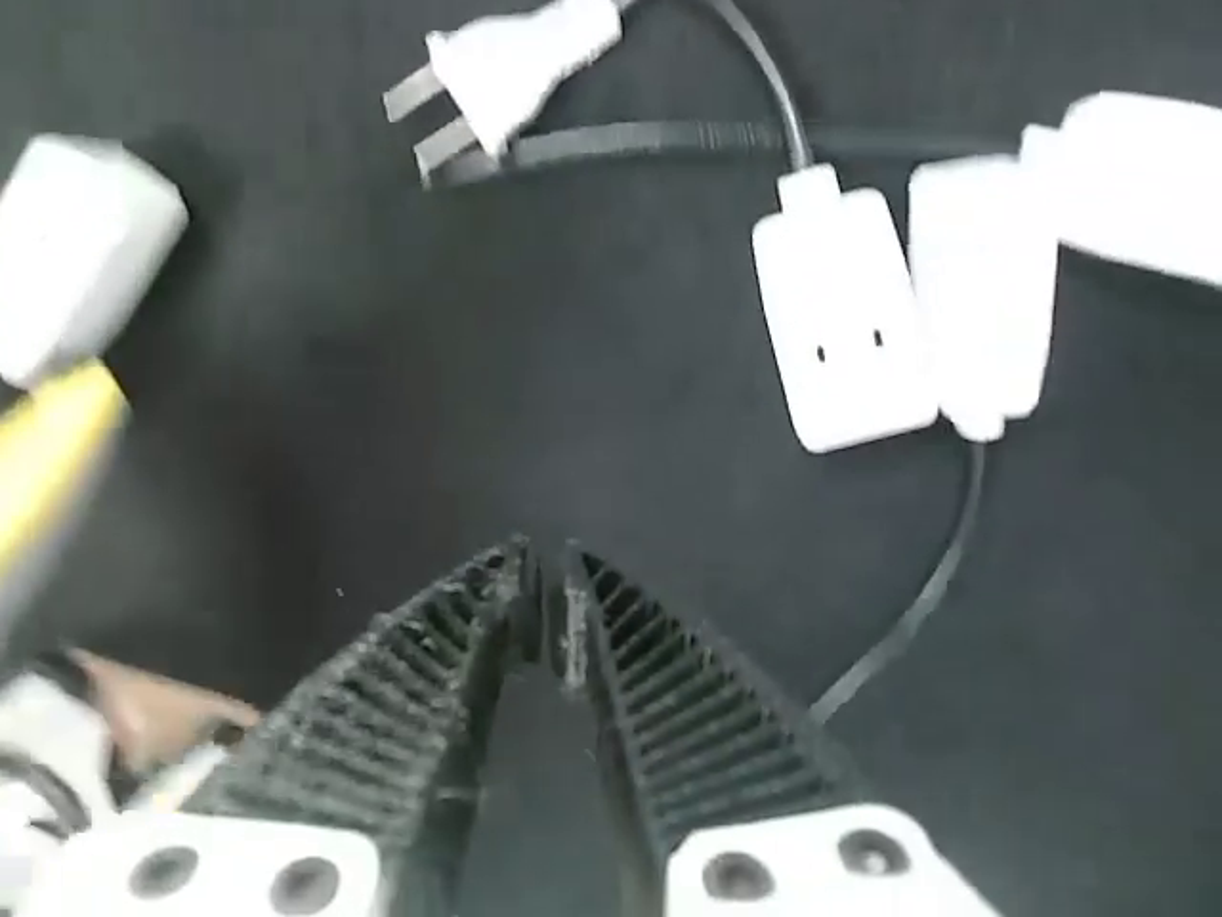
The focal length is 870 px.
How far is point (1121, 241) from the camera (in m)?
0.18
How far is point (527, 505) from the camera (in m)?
0.23
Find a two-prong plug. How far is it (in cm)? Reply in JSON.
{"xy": [506, 67], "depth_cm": 18.2}
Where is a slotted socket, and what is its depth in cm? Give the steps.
Location: (841, 335)
Endpoints: (803, 170), (875, 439)
Apparent size = sqrt((875 - 803)^2 + (439 - 170)^2) = 278 px
Physical size: about 5.9 cm
Distance from the camera = focal length * physical size / apparent size = 870 * 5.9 / 278 = 18.5 cm
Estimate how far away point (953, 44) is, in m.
0.18
